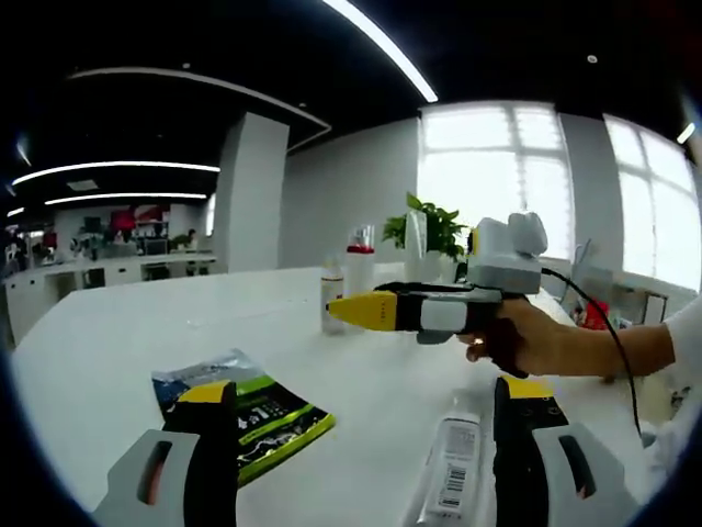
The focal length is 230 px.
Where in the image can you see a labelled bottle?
(450, 473)

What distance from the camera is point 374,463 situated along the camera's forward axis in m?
0.11

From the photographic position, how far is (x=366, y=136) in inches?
102.55

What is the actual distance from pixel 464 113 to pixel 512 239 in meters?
2.69

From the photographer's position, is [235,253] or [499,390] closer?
[499,390]

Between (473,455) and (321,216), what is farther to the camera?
(321,216)

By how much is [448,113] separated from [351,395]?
9.342 ft

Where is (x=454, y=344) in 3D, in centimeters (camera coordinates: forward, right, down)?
(30.7, 13.5, 9.9)

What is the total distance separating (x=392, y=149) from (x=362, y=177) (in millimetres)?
502

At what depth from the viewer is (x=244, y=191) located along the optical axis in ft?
7.42

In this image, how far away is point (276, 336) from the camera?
0.30m

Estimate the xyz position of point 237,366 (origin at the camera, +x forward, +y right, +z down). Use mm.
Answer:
(207, -131, 95)

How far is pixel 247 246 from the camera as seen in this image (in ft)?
7.84

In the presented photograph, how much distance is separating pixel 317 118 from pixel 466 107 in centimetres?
184.7

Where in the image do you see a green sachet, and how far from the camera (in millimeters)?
(248, 408), 145 millimeters

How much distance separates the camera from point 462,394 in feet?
0.61

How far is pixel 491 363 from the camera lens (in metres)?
0.24

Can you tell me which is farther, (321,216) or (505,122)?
(321,216)

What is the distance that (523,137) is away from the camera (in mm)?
1600
